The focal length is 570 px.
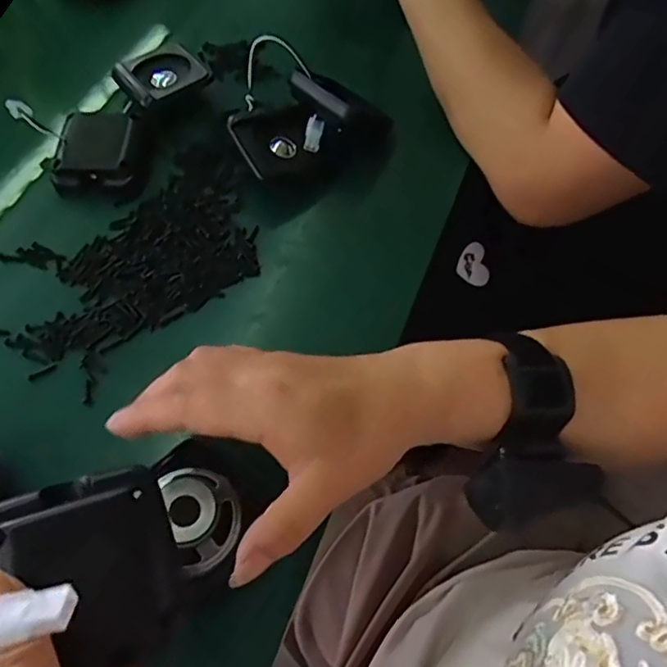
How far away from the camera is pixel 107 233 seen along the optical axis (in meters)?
0.40

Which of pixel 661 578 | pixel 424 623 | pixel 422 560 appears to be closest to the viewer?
pixel 661 578

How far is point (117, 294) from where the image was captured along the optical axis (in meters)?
0.37

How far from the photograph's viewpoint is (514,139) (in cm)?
40.3

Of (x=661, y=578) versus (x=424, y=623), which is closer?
(x=661, y=578)

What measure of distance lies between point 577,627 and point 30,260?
383 mm

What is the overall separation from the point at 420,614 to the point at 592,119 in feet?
1.48

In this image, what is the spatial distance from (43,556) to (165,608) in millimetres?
49

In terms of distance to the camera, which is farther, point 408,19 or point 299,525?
point 408,19

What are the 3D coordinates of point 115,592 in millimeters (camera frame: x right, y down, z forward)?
(-81, 97, 212)

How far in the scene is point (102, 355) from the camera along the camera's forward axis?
35.3cm

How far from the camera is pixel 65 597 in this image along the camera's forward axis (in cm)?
16.4

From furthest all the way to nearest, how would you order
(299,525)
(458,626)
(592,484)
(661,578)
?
(458,626)
(592,484)
(299,525)
(661,578)

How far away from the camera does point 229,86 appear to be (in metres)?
0.49

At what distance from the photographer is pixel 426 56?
45.6 cm

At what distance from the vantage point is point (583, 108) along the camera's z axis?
1.725ft

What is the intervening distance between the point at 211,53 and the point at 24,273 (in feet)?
0.86

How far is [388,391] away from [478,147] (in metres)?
0.25

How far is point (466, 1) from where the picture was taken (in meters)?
0.42

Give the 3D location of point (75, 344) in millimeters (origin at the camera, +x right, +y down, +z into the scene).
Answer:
(-161, 7, 355)

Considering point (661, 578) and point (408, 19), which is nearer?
point (661, 578)

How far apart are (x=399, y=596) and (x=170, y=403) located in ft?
0.96

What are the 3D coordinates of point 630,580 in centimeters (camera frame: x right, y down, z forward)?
(11.2, 9.3, 21.4)
